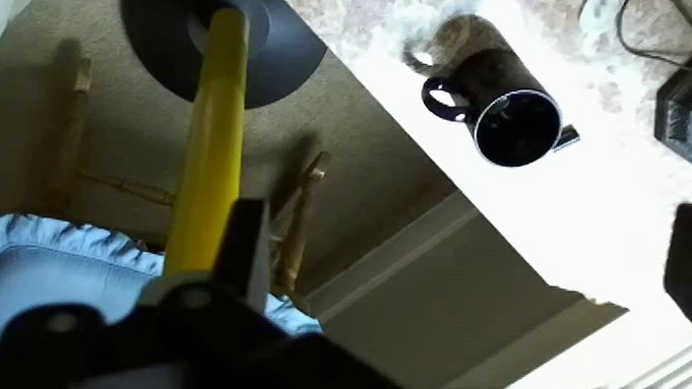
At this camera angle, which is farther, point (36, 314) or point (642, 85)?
point (642, 85)

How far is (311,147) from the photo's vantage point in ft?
4.655

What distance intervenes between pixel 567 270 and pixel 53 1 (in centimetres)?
90.2

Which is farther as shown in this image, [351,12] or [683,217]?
[351,12]

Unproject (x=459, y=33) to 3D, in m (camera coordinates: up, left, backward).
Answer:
(0.157, -0.110, -0.717)

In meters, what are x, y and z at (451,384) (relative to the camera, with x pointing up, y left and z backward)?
(-0.300, -0.166, -1.206)

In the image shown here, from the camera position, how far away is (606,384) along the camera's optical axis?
106.6 cm

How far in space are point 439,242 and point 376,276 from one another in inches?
5.86

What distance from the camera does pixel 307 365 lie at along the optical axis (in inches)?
3.69

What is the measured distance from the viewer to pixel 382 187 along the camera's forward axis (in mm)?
1491

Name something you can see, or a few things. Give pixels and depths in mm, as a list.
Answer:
- yellow post (217, 127): 843 mm

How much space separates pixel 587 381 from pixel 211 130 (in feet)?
2.085

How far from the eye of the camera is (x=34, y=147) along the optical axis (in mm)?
1343

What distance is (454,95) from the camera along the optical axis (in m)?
0.731

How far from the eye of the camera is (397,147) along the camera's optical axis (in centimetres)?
144.6

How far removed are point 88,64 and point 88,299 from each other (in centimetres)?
42.7

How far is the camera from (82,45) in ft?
4.090

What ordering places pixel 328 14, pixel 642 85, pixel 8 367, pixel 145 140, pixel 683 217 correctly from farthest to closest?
pixel 145 140
pixel 642 85
pixel 328 14
pixel 683 217
pixel 8 367
